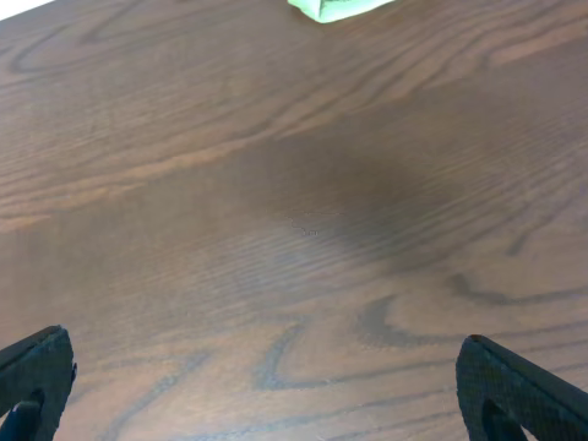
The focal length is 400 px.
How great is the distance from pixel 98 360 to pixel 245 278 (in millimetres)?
147

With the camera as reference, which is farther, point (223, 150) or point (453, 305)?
point (223, 150)

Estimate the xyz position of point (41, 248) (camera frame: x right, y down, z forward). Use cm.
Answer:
(-25.7, 2.8, 38.2)

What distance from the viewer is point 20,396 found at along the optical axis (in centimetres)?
7.1

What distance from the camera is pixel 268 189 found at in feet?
1.246

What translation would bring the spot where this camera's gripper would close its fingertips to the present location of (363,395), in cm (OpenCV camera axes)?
(6.0, 9.8, 21.1)

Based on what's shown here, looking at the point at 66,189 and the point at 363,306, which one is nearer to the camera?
the point at 363,306

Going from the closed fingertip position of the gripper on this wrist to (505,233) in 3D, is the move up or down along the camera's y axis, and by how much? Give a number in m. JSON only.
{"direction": "up", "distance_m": 0.024}

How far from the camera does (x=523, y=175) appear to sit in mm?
359

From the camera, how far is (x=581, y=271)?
1.064ft

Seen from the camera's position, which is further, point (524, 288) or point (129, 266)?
point (129, 266)

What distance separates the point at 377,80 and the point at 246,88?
138 mm

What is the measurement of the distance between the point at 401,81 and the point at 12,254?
43.3 centimetres

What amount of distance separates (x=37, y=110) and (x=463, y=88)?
1.566ft

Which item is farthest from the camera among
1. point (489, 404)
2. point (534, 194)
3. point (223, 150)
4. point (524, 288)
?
point (223, 150)

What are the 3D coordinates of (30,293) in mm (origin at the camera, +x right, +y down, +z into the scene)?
(-256, 71, 364)

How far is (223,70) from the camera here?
44.2cm

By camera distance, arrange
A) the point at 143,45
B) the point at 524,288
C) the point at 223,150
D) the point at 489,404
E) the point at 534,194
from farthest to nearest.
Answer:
the point at 143,45 → the point at 223,150 → the point at 534,194 → the point at 524,288 → the point at 489,404

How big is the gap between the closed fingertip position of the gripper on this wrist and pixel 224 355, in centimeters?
24.9

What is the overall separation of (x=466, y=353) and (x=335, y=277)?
24.7cm

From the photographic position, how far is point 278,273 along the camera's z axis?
0.348 m

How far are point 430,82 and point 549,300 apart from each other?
0.739ft

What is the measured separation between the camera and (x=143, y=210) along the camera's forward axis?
1.264 feet

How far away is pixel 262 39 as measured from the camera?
45.3 cm

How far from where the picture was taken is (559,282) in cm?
32.3

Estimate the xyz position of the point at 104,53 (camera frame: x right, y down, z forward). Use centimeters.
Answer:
(-23.7, -20.9, 47.6)

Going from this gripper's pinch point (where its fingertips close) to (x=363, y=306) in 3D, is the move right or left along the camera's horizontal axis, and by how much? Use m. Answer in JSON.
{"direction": "right", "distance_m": 0.064}
